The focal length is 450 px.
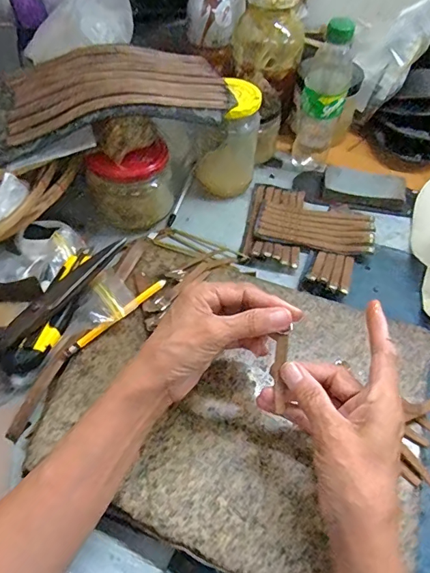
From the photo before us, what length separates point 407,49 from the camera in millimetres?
585

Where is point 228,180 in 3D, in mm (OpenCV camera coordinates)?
(17, -133, 557)

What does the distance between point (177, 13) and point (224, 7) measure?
0.067 metres

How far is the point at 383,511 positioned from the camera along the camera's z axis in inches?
10.36

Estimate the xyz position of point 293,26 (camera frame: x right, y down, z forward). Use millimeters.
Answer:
(104, -343, 589)

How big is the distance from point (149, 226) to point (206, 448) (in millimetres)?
271

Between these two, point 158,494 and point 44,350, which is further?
point 44,350

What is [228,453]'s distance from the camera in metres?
0.356

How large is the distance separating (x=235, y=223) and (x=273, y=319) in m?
0.257

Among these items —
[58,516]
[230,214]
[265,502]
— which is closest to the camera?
[58,516]

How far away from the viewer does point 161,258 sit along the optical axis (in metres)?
0.479

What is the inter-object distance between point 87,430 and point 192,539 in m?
0.109

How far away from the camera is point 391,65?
0.601m

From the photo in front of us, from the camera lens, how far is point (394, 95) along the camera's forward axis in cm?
61.4

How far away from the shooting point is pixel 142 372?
318 mm

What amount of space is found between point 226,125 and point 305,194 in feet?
0.484

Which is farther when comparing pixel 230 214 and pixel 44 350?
pixel 230 214

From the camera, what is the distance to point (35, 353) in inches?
15.53

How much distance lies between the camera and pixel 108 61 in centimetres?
46.7

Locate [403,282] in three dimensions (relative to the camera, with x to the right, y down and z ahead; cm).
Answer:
(21.2, -0.4, 50.1)

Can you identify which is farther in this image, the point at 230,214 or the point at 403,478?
the point at 230,214

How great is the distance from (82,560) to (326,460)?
0.648ft

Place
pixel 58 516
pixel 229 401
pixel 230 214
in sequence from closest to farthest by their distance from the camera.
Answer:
1. pixel 58 516
2. pixel 229 401
3. pixel 230 214
